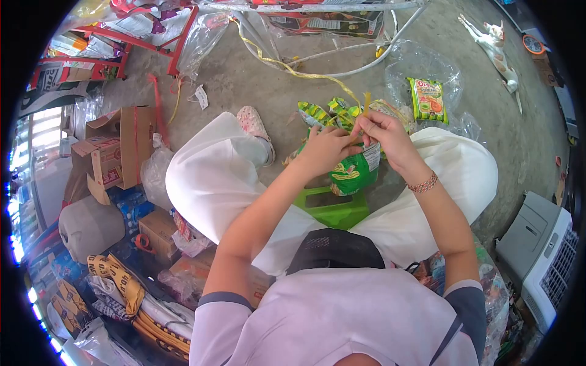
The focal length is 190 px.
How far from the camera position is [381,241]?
1.292ft

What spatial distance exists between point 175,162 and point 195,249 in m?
0.683

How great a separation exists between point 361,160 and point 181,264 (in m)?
0.937

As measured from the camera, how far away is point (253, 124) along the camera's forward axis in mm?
690

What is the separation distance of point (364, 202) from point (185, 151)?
1.751 ft

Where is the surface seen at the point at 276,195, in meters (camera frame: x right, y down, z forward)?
(-0.035, 0.012, 0.326)

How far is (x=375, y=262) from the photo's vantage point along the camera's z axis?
32.8 centimetres

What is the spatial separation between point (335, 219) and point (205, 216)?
1.228 feet

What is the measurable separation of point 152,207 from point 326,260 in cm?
111.7

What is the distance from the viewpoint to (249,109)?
680mm

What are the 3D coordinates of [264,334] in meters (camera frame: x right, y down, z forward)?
(-0.035, 0.157, 0.155)

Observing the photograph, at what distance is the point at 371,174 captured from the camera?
42.1 cm

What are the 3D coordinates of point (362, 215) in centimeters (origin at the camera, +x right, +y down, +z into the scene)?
(20.3, 8.2, 54.9)

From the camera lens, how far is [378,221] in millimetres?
409

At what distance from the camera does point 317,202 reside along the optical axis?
2.724 ft

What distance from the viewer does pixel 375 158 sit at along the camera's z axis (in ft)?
1.260

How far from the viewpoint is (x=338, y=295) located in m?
0.201
